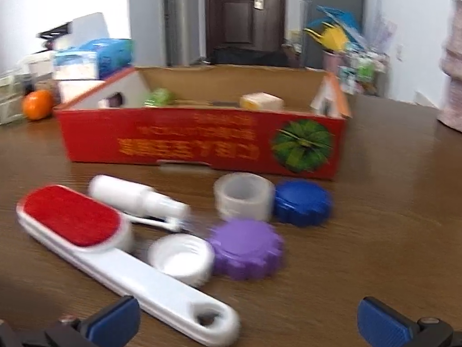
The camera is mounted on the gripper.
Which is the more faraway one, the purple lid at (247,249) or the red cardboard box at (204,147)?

The red cardboard box is further away.

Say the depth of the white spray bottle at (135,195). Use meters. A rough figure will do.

0.27 meters or so.

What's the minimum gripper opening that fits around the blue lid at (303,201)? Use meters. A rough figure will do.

0.05 meters wide.

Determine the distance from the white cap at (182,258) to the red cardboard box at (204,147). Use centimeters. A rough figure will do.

Around 15 centimeters, point to point.

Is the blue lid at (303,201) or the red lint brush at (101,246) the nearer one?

Closer: the red lint brush

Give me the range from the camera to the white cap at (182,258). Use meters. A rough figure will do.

It's roughly 0.23 meters from the lens.

